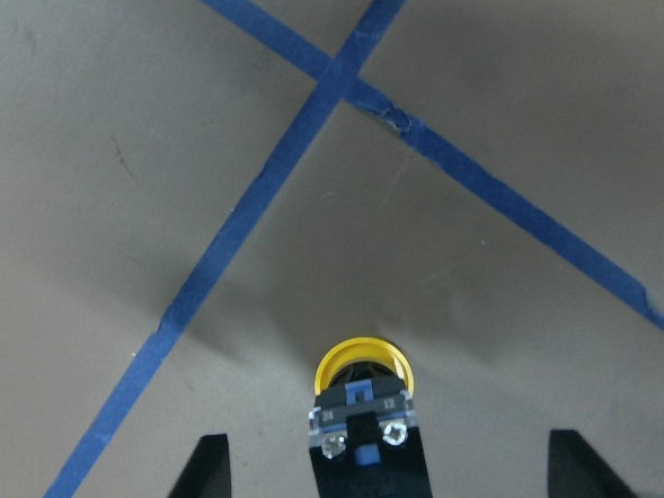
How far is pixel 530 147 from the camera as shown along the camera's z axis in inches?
7.82

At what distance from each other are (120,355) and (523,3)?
205mm

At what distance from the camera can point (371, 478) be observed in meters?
0.134

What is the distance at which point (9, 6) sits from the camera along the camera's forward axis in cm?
19.4

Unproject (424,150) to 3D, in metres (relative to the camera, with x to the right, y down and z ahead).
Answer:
(0.035, -0.038, 0.199)

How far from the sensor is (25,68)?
0.197 metres

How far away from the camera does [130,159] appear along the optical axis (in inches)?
7.91

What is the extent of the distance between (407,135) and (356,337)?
0.267ft

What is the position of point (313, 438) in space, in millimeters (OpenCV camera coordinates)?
(-5, 51, 139)

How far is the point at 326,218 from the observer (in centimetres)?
20.3

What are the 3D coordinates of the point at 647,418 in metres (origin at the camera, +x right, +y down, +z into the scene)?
(0.131, 0.070, 0.212)

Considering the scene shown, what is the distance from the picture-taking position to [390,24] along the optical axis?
0.635 feet

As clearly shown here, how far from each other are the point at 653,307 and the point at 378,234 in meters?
0.115

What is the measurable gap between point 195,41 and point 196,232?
7.1 cm

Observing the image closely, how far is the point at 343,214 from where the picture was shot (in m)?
0.202

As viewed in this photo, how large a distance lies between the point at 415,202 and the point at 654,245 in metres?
0.096

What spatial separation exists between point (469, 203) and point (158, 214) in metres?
0.120

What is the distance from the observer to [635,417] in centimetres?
21.2
